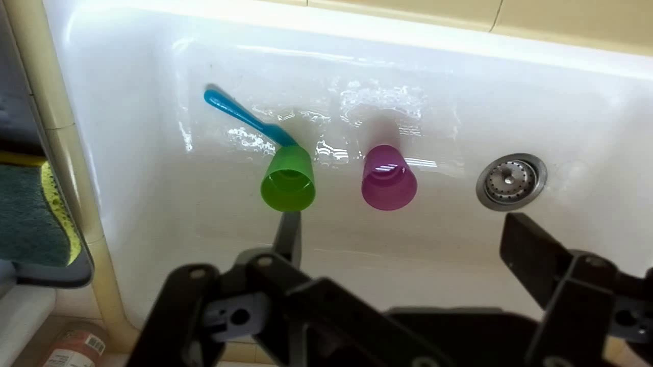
If this photo were rotated 180 degrees, which side of the purple cup near x=388, y=187 would the metal drain near x=511, y=181 be on: left or right?
left
Suppose the image were accidentally flipped horizontally. Would the metal drain near x=511, y=181 then show up to the right or left of the green cup near x=286, y=185?
left
If the green cup near x=286, y=185 should be pushed away from the purple cup near x=388, y=187, do the fingers go on its right or left side in the camera image?
right
